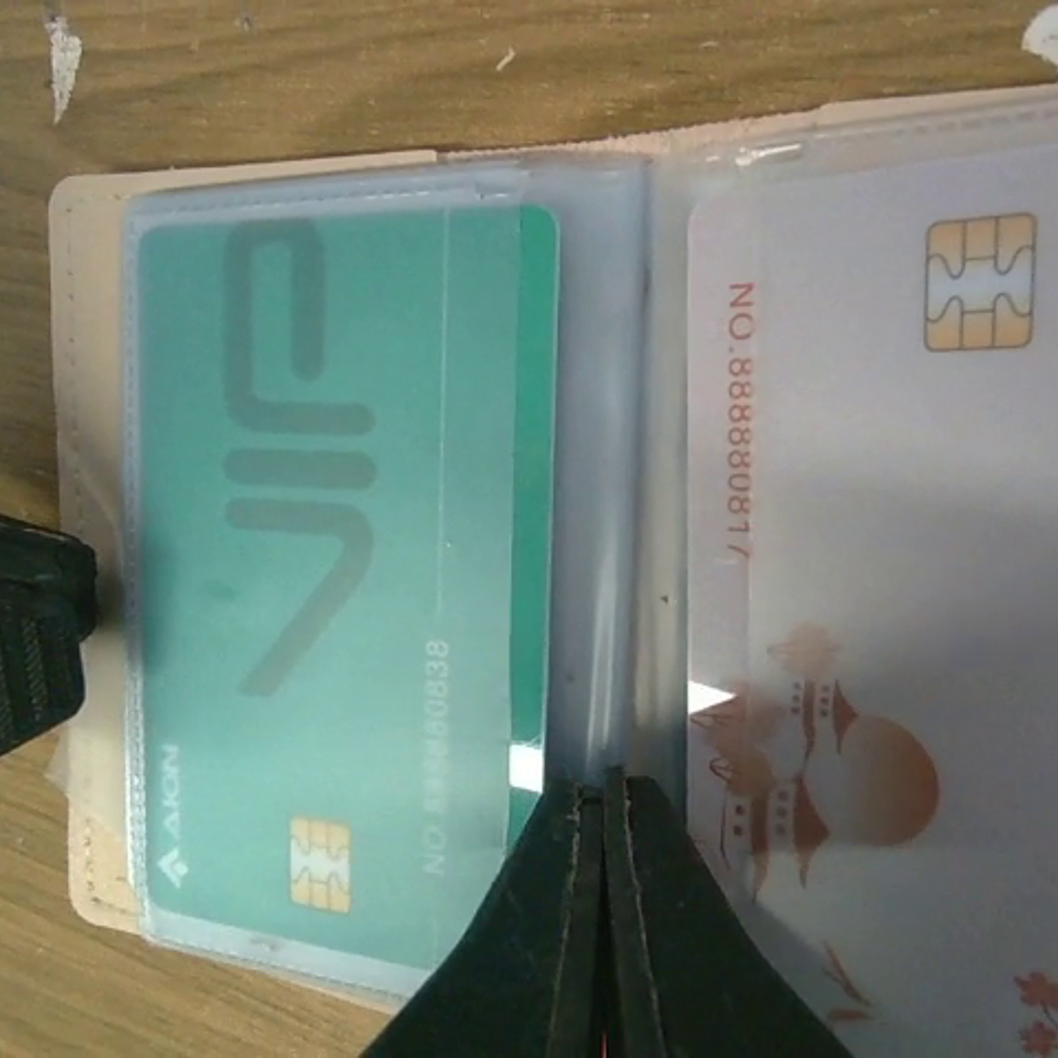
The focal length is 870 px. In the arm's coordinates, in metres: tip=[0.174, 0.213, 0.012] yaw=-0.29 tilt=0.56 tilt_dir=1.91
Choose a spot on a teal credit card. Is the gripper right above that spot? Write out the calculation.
Teal credit card: pixel (340, 373)
Where the gripper would land: (605, 828)
Error right in the image: about -0.027 m
Error up in the image: about 0.051 m
Image right, in the arm's axes = (cos(yaw), sin(yaw)) = (cos(-0.29), sin(-0.29)) = (0.958, -0.286)
Image up, in the arm's axes = (-sin(yaw), cos(yaw)) = (0.286, 0.958)
Move = error right * image right + error up * image up = -0.027 * (0.958, -0.286) + 0.051 * (0.286, 0.958) = (-0.011, 0.057) m
Target = tip + move = (0.174, 0.213) + (-0.011, 0.057) = (0.163, 0.270) m
Length of the move = sqrt((-0.011)^2 + 0.057^2) = 0.058 m
Lined up (within 0.02 m)? 0.058 >= 0.02, so no
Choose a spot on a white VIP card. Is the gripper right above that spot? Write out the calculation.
White VIP card: pixel (997, 384)
Where the gripper would land: (605, 828)
Error right in the image: about 0.040 m
Error up in the image: about 0.045 m
Image right, in the arm's axes = (cos(yaw), sin(yaw)) = (cos(-0.29), sin(-0.29)) = (0.958, -0.286)
Image up, in the arm's axes = (-sin(yaw), cos(yaw)) = (0.286, 0.958)
Move = error right * image right + error up * image up = 0.040 * (0.958, -0.286) + 0.045 * (0.286, 0.958) = (0.051, 0.032) m
Target = tip + move = (0.174, 0.213) + (0.051, 0.032) = (0.225, 0.245) m
Length of the move = sqrt(0.051^2 + 0.032^2) = 0.060 m
Lined up (within 0.02 m)? 0.060 >= 0.02, so no
